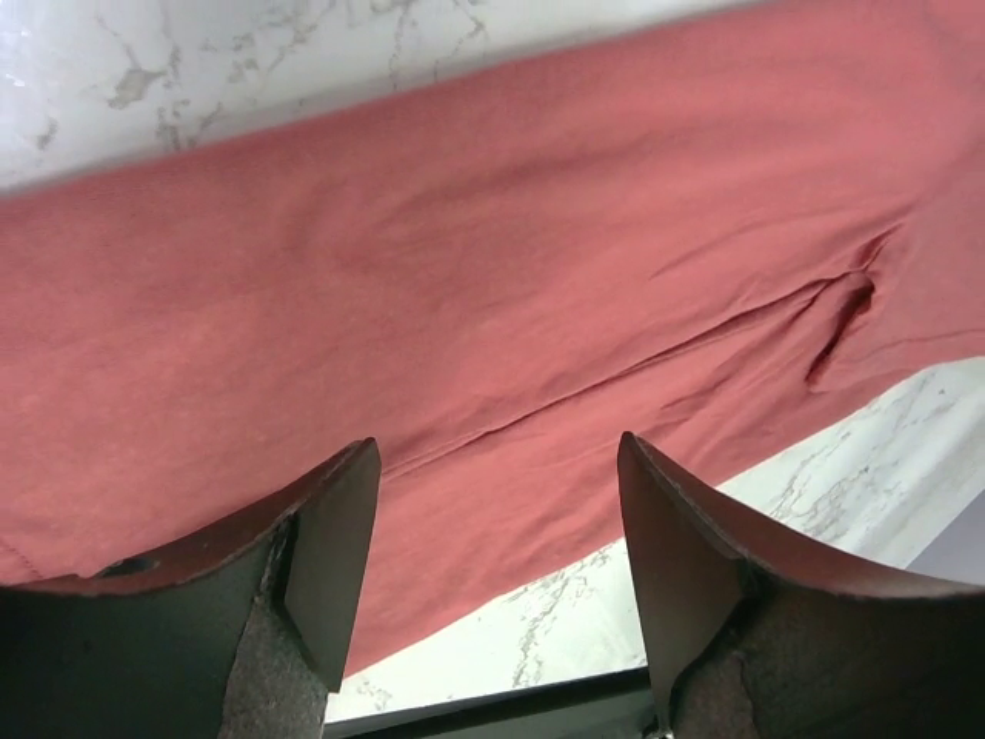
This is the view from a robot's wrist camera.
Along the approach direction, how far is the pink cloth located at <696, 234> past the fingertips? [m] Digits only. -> 0.117
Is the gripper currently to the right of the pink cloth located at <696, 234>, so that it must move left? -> No
